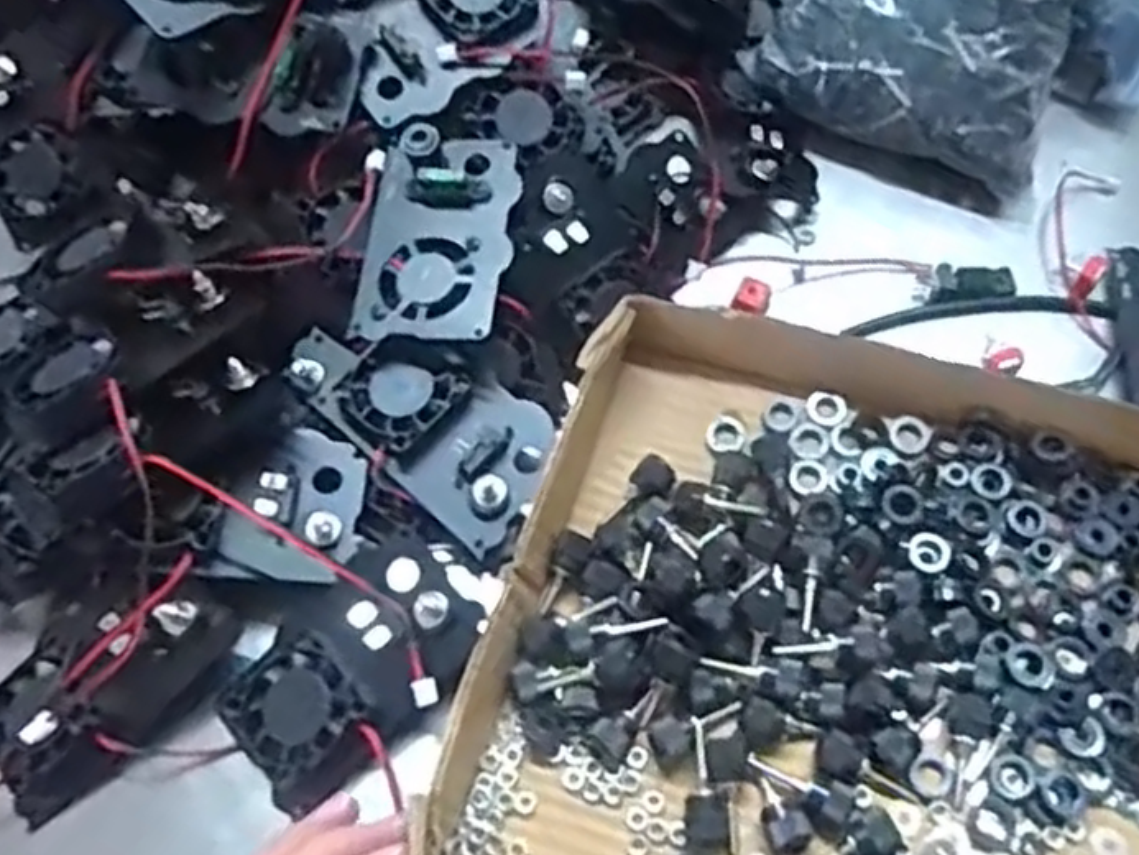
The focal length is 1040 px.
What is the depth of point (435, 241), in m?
0.405
